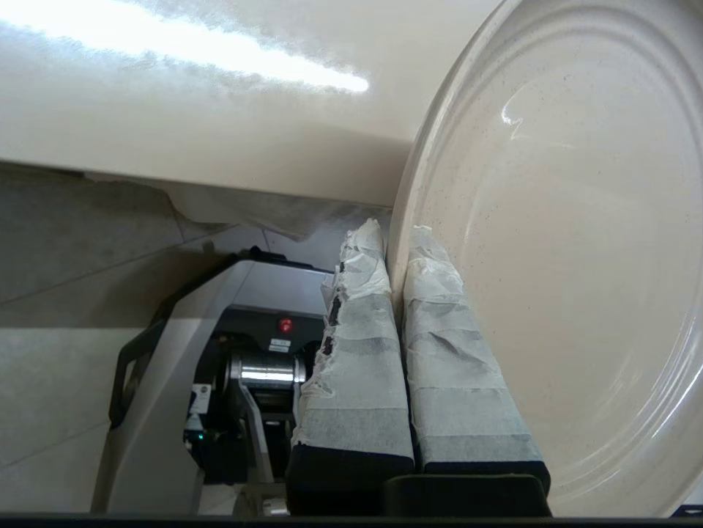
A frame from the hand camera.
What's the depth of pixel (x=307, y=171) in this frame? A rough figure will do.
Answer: approx. 10 inches
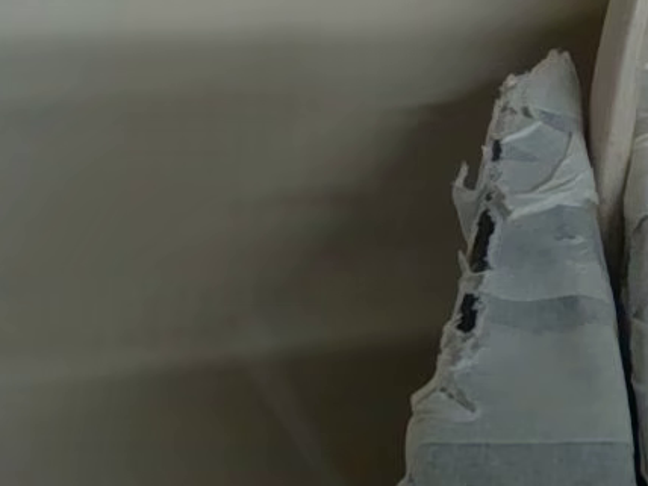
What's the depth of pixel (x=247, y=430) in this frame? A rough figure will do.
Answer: approx. 6 inches
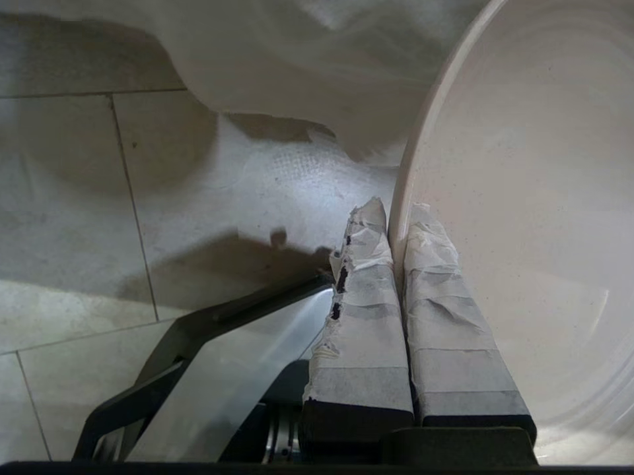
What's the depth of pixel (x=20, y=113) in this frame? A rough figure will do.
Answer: approx. 22 inches
